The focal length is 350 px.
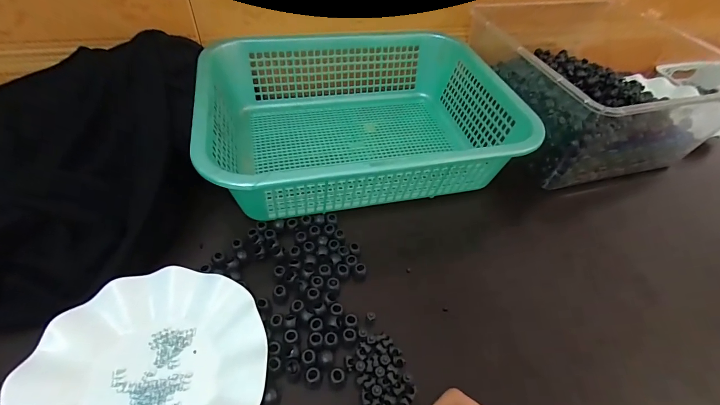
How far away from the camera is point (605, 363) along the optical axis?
0.335m

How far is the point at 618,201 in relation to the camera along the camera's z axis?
0.469m

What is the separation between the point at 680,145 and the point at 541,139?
270 millimetres

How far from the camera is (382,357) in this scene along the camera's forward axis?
1.032 ft

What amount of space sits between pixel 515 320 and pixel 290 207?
0.266 metres

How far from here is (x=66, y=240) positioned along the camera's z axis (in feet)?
1.066

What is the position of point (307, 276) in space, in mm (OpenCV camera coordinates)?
(-53, 76, 358)

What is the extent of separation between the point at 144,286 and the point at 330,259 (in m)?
0.179

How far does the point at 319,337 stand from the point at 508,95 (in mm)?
365

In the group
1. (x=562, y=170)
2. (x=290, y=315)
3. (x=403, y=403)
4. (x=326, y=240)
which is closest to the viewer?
(x=403, y=403)

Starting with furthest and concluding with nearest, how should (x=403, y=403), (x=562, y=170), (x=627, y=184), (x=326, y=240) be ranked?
(x=627, y=184)
(x=562, y=170)
(x=326, y=240)
(x=403, y=403)

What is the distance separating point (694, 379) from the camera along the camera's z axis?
32.1 cm

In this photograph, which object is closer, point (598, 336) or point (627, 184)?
point (598, 336)

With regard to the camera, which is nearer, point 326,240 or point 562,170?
point 326,240

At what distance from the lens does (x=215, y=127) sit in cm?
39.7

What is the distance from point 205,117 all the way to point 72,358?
0.248 meters

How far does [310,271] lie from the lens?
36.2cm

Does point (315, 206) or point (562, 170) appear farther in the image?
point (562, 170)

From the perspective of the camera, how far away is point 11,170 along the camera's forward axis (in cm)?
33.0

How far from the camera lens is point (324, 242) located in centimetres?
38.6

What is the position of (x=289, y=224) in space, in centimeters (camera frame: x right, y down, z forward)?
(-8.1, 2.6, 39.9)

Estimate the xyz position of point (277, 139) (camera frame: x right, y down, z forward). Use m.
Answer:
(-0.120, -0.091, 0.507)

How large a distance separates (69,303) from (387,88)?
19.79 inches
